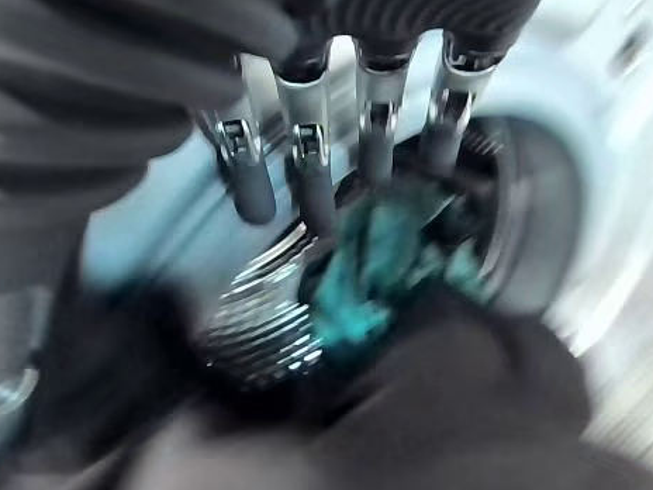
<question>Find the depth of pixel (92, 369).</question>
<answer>around 15.2 centimetres</answer>
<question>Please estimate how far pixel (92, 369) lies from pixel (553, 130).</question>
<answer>around 24.3 centimetres</answer>
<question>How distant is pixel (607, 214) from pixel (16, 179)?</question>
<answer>around 33.4 centimetres</answer>
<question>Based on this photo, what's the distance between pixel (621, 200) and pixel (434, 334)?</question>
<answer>around 18.5 centimetres</answer>
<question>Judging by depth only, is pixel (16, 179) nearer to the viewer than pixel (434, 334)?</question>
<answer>yes</answer>
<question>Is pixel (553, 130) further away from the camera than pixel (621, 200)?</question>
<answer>no</answer>
